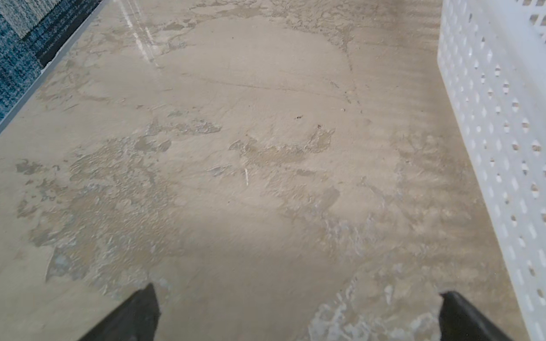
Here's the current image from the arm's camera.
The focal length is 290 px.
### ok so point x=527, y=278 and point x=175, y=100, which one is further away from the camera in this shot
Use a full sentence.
When point x=527, y=278 and point x=175, y=100 are compared by camera distance, the farther is point x=175, y=100.

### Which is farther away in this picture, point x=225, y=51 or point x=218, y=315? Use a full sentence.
As for point x=225, y=51 and point x=218, y=315, the farther away is point x=225, y=51.

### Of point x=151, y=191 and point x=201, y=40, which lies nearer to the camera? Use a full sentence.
Of point x=151, y=191 and point x=201, y=40, nearest the camera position is point x=151, y=191.

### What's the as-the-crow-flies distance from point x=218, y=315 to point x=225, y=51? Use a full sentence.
The estimated distance from point x=225, y=51 to point x=218, y=315 is 7.9in.

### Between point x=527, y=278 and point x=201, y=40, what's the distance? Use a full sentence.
The real-world distance between point x=527, y=278 and point x=201, y=40 is approximately 11.2in.

